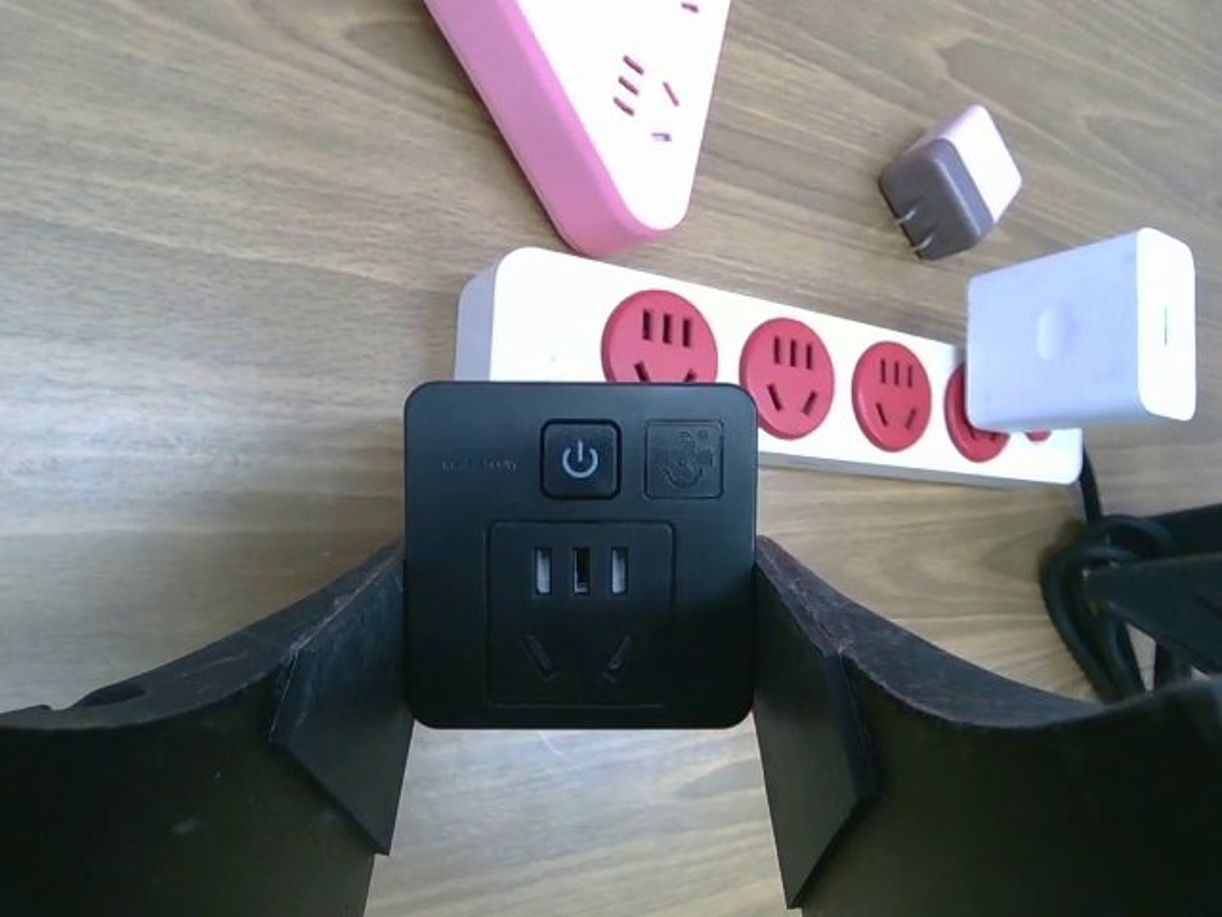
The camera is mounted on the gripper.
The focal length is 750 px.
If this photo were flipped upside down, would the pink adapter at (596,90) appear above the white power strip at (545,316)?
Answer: no
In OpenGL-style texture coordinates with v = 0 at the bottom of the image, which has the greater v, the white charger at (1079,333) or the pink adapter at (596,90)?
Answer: the pink adapter
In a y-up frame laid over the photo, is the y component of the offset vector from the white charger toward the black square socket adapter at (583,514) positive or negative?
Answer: negative
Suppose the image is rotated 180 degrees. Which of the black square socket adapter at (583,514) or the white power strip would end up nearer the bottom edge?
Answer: the white power strip
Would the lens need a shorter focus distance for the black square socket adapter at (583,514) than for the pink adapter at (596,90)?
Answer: yes
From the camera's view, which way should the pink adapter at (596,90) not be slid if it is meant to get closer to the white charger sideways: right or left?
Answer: left
